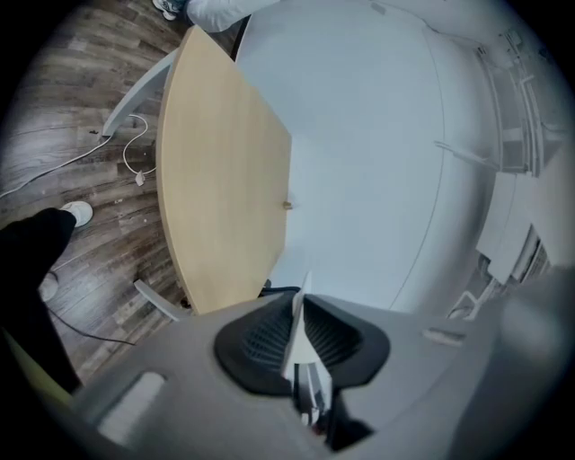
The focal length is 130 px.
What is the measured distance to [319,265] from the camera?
4.329 feet

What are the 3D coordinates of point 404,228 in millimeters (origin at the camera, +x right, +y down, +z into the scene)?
(1068, -7, 1057)

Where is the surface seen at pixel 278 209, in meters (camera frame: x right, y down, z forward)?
(-0.085, -0.140, 0.952)

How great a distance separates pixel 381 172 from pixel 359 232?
543 mm

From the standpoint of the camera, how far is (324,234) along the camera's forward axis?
1.203 m

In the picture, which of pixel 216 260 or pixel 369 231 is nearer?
pixel 216 260

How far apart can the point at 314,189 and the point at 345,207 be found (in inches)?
12.08

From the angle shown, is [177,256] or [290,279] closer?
[177,256]

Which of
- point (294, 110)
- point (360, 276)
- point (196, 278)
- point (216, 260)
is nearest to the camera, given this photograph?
point (196, 278)

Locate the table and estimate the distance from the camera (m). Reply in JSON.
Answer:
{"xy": [225, 179], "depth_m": 0.371}

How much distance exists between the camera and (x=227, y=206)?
16.11 inches

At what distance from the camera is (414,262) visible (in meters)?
1.141

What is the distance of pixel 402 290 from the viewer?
1.276 metres

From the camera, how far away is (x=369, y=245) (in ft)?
3.833

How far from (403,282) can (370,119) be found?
1695 mm

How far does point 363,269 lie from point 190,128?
1.549 meters

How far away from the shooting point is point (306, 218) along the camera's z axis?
1182 millimetres

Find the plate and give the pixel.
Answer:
[296, 332]

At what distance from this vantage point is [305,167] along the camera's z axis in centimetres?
104.1
